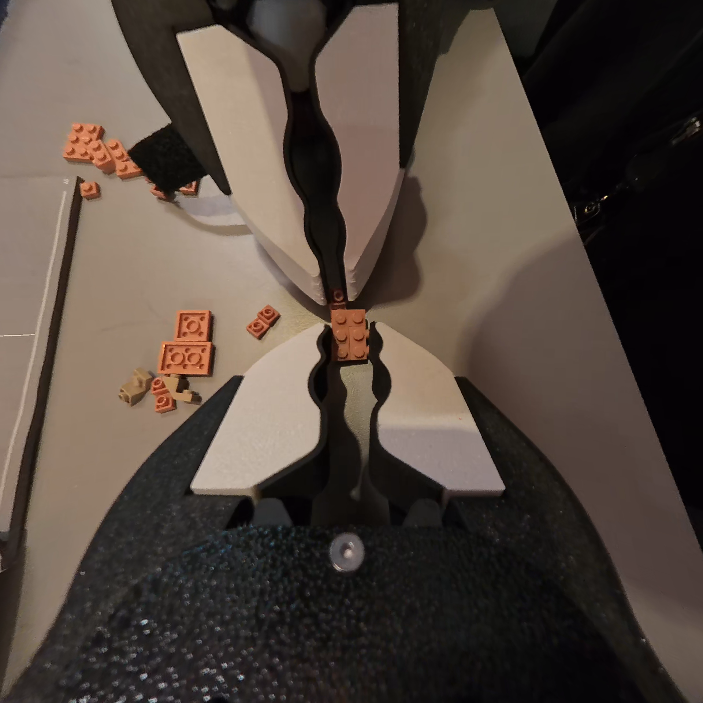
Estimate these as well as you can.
Q: distance camera pixel (636, 512)
(in mm) Just the number.
A: 131
Q: What's the depth of pixel (700, 355) in this frame, in mm? Just the number.
A: 130
Q: How much distance lies between pixel (421, 257) and pixel (505, 475), point to point, in mm? Just the number.
A: 121
Q: Which is closer: pixel (696, 481), pixel (27, 490)?
A: pixel (27, 490)
Q: how far away is pixel (421, 257) from the camera in this shot
(in mm) Just the number.
A: 158
Q: I want to know how far pixel (700, 355) is from pixel (696, 481). (in mm) Just the number.
A: 77
Q: Straight-line distance, pixel (27, 490) to pixel (277, 404), in mm? Just the number.
A: 144
Q: Give me the range from the camera to pixel (277, 404). (in mm) Just the number.
A: 83
